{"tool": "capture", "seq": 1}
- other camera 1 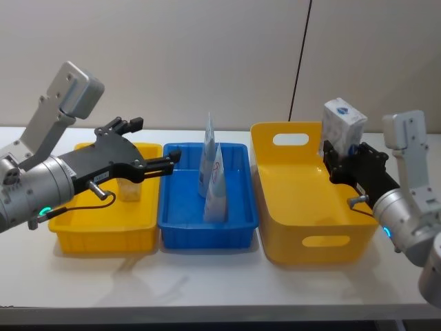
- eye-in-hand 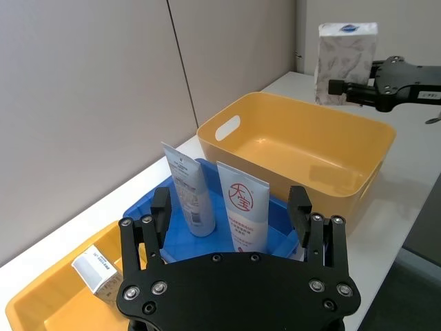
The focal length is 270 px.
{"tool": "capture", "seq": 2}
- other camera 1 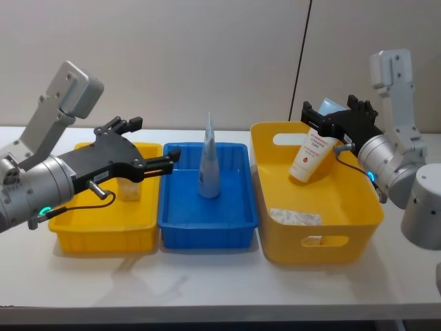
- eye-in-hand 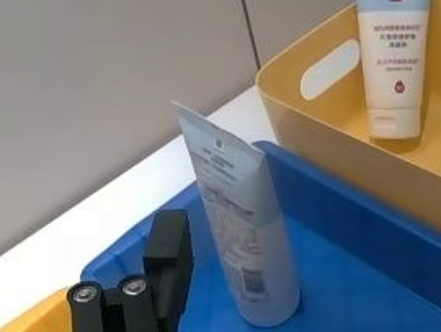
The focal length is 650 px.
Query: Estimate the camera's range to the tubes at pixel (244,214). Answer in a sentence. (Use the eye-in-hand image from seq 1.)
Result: The tubes at pixel (244,214) appears at a camera distance of 34.8 cm.
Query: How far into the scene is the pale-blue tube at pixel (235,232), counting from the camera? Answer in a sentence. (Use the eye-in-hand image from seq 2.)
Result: The range from the camera to the pale-blue tube at pixel (235,232) is 40.4 cm.
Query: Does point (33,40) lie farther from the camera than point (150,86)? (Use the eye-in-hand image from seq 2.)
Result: No.
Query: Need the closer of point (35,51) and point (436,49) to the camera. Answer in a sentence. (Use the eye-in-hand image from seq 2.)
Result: Looking at point (35,51) and point (436,49), what sits nearer the lens is point (35,51).
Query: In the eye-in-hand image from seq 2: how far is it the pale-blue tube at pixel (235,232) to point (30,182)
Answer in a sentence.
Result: A string stretched from the pale-blue tube at pixel (235,232) to point (30,182) would measure 23.7 cm.
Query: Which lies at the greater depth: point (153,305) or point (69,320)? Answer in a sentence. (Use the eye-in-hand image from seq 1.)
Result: Of point (153,305) and point (69,320), the one farther from the camera is point (69,320).
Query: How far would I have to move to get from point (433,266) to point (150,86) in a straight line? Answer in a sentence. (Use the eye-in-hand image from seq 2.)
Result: A straight line from point (433,266) to point (150,86) would be 31.6 cm long.
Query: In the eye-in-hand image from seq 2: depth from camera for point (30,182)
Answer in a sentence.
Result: Point (30,182) lies at roughly 56.8 cm from the camera.
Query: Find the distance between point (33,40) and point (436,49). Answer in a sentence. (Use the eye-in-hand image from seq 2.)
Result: Going straight from point (33,40) to point (436,49) covers 35.9 cm.
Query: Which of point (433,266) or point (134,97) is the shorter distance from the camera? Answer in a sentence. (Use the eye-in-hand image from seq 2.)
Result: Depth-wise, of point (433,266) and point (134,97), the nearer is point (433,266).
